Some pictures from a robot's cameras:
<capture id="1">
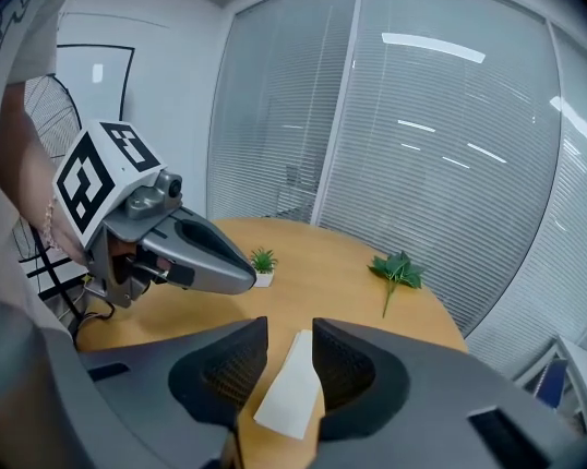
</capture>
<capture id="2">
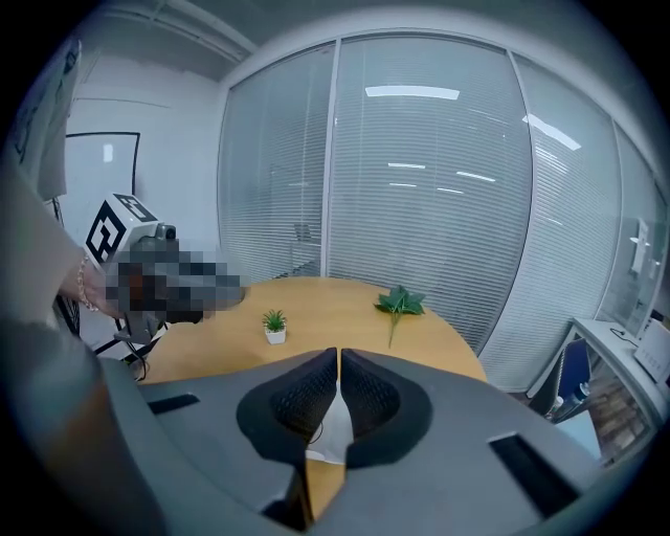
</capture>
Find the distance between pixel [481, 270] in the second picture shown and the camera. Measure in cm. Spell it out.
Sixty-eight centimetres
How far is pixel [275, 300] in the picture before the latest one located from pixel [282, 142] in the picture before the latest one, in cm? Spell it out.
Ninety-one centimetres
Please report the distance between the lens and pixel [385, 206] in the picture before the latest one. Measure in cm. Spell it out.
Seventy-four centimetres
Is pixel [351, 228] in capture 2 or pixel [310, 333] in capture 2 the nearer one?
Pixel [310, 333] in capture 2
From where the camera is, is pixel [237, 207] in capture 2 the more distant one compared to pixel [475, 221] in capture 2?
Yes
